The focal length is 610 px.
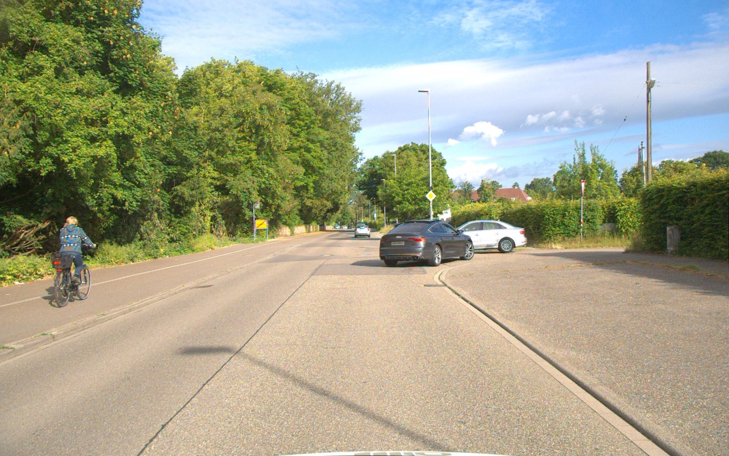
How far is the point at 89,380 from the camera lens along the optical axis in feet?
21.4

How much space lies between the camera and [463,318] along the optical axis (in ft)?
31.9

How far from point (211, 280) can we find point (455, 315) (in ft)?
34.5

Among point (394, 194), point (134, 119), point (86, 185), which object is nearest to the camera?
point (86, 185)

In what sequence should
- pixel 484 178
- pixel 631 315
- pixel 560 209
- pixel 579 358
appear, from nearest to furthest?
pixel 579 358 < pixel 631 315 < pixel 560 209 < pixel 484 178

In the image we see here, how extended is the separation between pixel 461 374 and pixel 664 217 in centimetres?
1429

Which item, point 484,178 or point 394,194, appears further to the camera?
point 394,194

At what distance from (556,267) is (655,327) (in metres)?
8.60

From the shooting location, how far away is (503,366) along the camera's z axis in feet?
21.6

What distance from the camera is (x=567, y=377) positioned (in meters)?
6.17

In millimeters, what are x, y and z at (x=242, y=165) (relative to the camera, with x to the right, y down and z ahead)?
(-9824, -4310, 47150)

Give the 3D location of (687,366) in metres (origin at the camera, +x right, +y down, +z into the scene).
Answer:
(3.17, 1.36, 6.13)

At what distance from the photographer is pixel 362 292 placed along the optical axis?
13437mm

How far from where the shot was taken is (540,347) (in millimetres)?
7416

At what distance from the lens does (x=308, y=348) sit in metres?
7.58

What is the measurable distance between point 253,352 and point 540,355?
3.40 metres

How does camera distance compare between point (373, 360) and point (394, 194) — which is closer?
point (373, 360)

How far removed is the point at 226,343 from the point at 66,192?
45.5 feet

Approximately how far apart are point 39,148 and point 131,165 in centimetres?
379

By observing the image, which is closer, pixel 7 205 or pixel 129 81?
pixel 7 205

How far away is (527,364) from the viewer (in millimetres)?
6638

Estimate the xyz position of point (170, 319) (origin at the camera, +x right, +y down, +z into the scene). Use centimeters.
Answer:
(-352, 159, 1079)

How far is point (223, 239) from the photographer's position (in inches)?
1720
